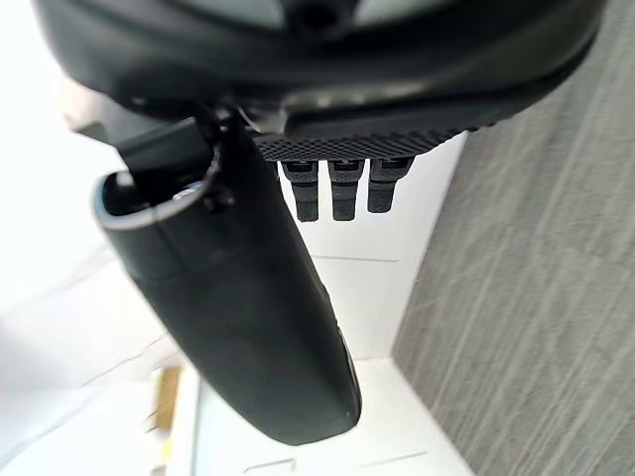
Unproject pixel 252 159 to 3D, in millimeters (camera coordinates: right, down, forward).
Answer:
(-12, -14, 52)

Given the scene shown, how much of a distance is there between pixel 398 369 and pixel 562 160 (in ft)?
2.774

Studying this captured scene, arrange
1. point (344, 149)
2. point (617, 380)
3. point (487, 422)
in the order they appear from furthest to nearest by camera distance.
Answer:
point (487, 422) → point (617, 380) → point (344, 149)

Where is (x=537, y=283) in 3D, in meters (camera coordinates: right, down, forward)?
(0.519, 0.099, 0.728)

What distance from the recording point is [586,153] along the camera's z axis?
649mm

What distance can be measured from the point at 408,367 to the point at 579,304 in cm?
64.3

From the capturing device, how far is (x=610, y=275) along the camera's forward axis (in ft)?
1.950

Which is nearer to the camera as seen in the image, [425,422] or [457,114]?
[457,114]

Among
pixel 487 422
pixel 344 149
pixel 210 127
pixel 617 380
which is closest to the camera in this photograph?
pixel 210 127

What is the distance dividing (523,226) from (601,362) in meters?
0.334

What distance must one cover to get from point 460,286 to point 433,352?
0.259m

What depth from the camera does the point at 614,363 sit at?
1.880 feet

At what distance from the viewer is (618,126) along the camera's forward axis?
59.5 centimetres

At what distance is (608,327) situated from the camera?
0.590m

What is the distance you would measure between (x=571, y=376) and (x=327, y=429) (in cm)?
82.2

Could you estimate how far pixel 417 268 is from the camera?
1087 mm

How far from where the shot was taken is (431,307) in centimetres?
105.6

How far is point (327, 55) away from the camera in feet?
0.146

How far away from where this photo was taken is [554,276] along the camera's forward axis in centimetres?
69.5

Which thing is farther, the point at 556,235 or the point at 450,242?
the point at 450,242

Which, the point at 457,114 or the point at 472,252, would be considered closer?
the point at 457,114

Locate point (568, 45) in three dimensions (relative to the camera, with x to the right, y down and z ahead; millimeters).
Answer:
(40, -32, 48)

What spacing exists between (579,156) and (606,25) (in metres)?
0.278
